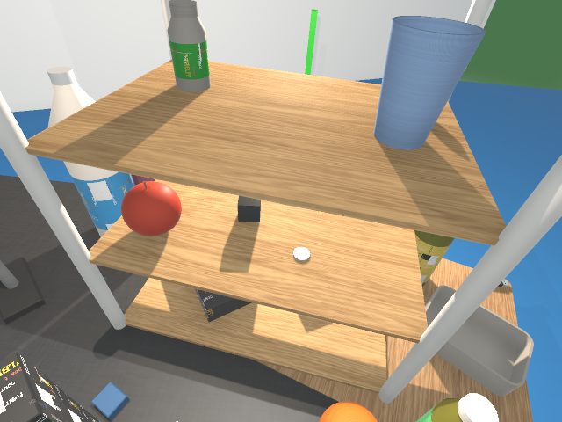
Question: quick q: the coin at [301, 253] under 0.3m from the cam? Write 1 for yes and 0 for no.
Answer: 0

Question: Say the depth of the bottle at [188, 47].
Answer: The bottle at [188, 47] has a depth from the camera of 0.346m.

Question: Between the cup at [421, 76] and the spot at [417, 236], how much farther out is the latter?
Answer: The spot at [417, 236] sits deeper in the scene than the cup at [421, 76], by 0.244m.

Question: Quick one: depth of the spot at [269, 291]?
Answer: The spot at [269, 291] lies at roughly 0.349m from the camera.

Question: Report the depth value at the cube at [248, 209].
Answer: The distance from the camera to the cube at [248, 209] is 0.416m.

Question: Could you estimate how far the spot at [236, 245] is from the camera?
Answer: Looking through the camera, the spot at [236, 245] is about 0.397m away.

